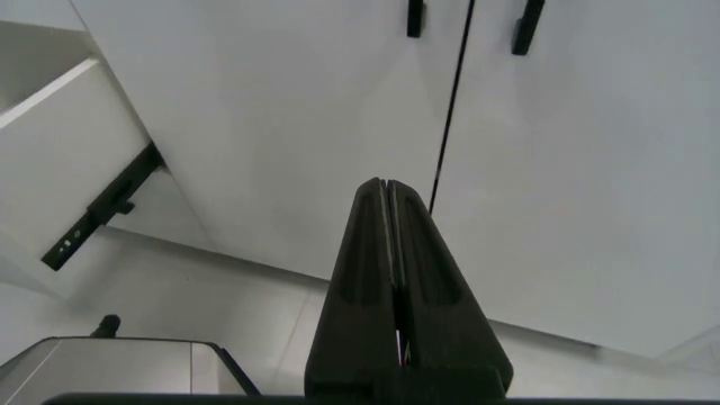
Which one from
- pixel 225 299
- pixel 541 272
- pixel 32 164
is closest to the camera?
pixel 32 164

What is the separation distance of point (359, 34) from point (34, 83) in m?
0.640

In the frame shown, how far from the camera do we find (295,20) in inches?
12.75

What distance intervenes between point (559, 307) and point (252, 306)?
562 millimetres

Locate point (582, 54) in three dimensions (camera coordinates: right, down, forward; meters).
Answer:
(0.170, -0.109, 0.278)

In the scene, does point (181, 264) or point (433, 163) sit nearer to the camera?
point (433, 163)

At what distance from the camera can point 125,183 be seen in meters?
0.492

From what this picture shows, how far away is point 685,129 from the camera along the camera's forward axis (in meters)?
0.297

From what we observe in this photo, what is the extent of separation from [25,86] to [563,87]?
0.811 m

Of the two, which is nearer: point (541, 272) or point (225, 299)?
point (541, 272)

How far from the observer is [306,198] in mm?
512

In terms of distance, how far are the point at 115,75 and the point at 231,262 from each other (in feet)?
1.531

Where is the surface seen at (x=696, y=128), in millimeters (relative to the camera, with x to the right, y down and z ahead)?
(271, -56, 294)

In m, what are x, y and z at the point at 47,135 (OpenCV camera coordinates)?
(-0.340, -0.068, 0.397)

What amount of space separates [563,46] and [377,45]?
146 millimetres

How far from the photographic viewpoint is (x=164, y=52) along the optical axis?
38.7cm

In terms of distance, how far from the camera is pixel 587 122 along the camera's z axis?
0.315 m

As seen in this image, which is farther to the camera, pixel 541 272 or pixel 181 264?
pixel 181 264

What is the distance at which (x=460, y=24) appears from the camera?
29.0cm

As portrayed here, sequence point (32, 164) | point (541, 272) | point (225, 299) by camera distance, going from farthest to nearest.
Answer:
point (225, 299)
point (541, 272)
point (32, 164)

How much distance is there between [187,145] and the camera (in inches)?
19.61

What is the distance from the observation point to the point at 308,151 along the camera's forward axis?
44.2 cm

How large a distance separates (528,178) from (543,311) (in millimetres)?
275
